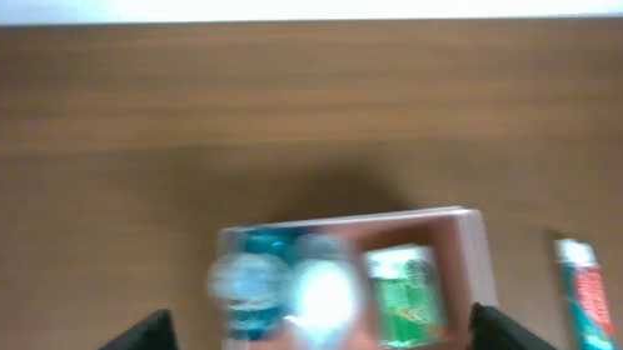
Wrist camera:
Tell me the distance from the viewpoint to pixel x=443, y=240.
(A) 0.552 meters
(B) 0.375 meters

(B) 0.375 meters

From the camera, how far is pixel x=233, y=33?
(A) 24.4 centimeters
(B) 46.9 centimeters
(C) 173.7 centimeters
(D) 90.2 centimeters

(B) 46.9 centimeters

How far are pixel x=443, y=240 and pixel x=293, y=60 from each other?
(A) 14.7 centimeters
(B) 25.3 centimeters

(B) 25.3 centimeters

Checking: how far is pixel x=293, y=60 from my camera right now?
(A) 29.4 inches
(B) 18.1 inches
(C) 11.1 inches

(B) 18.1 inches

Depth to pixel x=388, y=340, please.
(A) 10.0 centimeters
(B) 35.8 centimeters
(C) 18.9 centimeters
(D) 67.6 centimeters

(B) 35.8 centimeters

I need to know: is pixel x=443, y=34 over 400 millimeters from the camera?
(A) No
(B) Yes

(B) Yes

